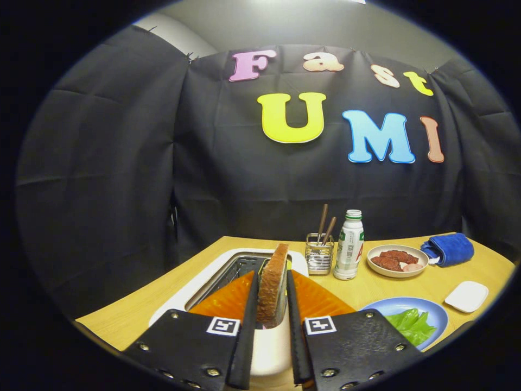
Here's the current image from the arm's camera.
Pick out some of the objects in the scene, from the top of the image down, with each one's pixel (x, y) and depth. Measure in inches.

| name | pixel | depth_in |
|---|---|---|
| colorful foam letter | [274, 125] | 29.5 |
| colorful foam letter | [393, 132] | 26.9 |
| white bottle | [351, 239] | 15.2 |
| metal wire basket | [319, 257] | 17.9 |

